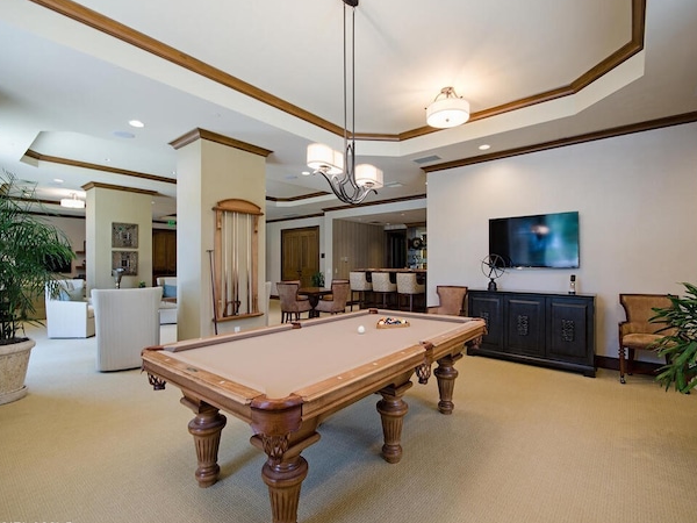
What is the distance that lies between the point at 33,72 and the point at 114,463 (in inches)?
124

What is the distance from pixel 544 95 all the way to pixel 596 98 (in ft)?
1.80

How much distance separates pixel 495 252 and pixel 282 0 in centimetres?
393

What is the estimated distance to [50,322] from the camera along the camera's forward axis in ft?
19.0

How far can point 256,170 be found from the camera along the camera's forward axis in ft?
15.8

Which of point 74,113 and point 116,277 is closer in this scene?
point 74,113

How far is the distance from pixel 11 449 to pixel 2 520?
2.96 feet

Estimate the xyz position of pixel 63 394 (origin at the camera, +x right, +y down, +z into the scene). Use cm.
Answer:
(-275, 129, 338)

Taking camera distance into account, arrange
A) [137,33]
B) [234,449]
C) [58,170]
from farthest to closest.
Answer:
1. [58,170]
2. [137,33]
3. [234,449]

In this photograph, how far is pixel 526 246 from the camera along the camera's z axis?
462 cm

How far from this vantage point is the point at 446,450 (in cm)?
234

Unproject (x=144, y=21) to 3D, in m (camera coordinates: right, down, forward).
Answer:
(-1.59, -1.87, 2.71)

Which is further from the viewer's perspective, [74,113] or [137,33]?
[74,113]

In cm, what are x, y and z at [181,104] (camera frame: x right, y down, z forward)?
(-164, -155, 344)

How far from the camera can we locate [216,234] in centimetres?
431

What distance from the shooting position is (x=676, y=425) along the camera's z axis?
2.65 metres

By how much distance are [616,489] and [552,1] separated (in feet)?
10.4

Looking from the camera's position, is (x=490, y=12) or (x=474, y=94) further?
(x=474, y=94)

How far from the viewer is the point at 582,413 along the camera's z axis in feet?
9.55

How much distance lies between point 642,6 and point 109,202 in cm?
856

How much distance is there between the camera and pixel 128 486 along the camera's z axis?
6.53ft

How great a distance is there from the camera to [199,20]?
267 centimetres

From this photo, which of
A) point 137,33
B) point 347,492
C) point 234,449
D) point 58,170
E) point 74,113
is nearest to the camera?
point 347,492
